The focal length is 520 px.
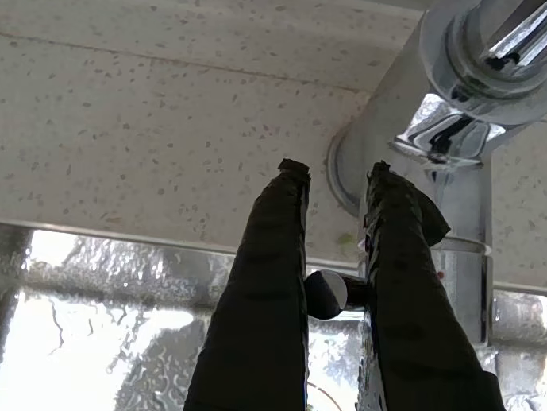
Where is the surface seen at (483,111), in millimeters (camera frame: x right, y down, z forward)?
(56, -25, 140)

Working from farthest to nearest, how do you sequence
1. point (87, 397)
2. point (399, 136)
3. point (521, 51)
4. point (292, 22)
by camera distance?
point (87, 397), point (292, 22), point (399, 136), point (521, 51)

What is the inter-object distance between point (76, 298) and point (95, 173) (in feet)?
0.686

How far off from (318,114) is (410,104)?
10.0 centimetres

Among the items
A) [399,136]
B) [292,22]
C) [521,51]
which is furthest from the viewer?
[292,22]

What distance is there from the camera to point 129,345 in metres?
0.403

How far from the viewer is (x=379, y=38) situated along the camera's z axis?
224mm

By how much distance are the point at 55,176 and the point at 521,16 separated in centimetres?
19.2

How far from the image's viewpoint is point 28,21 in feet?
0.759

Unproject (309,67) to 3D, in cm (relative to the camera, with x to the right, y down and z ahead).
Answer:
(1.6, -6.3, 24.1)

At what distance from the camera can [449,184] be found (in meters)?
0.165

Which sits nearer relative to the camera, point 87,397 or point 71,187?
point 71,187

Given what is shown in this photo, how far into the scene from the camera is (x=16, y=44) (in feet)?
0.793

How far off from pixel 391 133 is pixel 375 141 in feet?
0.053

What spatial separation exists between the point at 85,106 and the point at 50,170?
33 millimetres

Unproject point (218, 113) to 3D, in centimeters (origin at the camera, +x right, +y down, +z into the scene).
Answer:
(-2.6, -4.3, 24.5)

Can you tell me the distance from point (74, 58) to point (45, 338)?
0.802ft

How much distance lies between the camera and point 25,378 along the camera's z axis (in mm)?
386

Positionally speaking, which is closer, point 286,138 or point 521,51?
point 521,51

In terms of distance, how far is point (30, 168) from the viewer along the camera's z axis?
0.230 metres

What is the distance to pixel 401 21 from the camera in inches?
8.83

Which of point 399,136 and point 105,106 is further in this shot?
point 105,106

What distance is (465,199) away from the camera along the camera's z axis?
0.165 m
